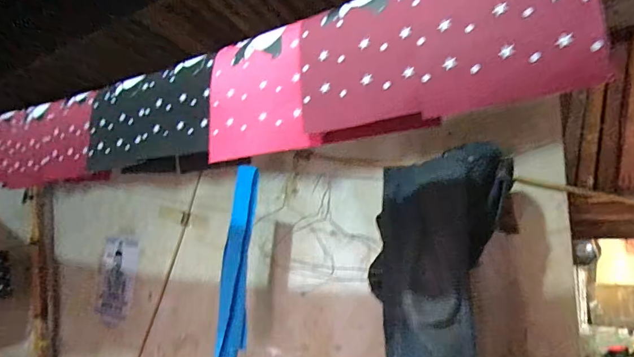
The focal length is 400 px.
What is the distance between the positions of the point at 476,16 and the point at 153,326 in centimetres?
132.4

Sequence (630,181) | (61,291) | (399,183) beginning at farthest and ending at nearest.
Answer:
(61,291), (630,181), (399,183)

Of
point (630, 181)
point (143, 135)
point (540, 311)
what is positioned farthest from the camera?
point (630, 181)

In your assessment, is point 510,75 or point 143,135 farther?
point 143,135

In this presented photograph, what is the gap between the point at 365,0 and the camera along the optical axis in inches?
18.47

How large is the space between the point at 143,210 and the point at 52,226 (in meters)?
0.503

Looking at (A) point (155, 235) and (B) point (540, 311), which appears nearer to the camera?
(B) point (540, 311)

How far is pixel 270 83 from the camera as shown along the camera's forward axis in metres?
0.508

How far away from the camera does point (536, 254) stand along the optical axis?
0.801m

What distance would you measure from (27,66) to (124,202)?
56.2 centimetres

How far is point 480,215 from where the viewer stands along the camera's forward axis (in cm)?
66.4

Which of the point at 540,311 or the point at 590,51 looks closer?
the point at 590,51

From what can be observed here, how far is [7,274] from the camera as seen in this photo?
150.6 centimetres

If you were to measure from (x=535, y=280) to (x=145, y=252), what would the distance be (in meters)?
1.161

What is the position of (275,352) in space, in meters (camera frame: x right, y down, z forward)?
(-0.112, 0.466, 1.072)

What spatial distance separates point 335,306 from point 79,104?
71.5 centimetres

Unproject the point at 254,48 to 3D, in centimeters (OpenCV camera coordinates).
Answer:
(-8.4, -17.5, 53.7)

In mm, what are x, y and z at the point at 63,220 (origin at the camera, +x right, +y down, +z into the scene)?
(-1044, 172, 1644)

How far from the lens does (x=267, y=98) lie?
0.508 m

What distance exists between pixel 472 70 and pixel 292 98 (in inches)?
8.15

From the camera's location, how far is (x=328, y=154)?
108.5 cm

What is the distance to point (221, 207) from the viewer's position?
4.223 ft

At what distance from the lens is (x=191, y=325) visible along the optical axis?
1.300 meters
